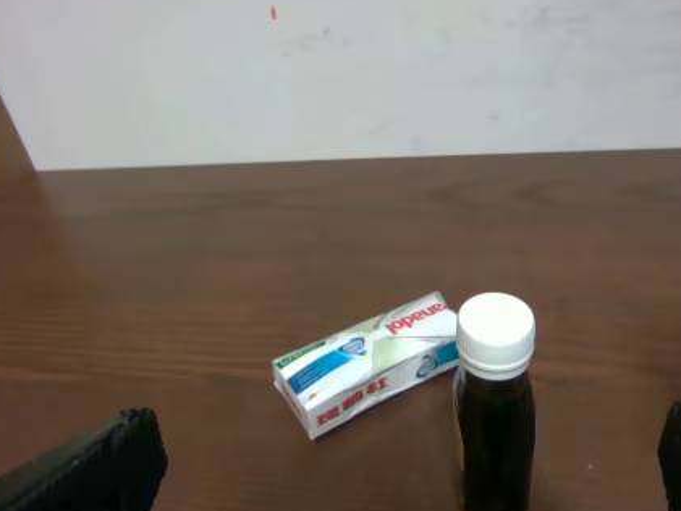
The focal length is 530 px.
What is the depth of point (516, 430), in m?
0.207
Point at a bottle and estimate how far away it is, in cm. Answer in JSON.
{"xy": [494, 403], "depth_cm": 20.0}
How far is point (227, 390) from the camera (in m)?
0.329
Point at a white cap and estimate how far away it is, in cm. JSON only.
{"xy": [497, 317], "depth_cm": 19.7}
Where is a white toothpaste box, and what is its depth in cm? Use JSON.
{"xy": [350, 371], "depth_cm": 28.9}
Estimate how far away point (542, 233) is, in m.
0.459
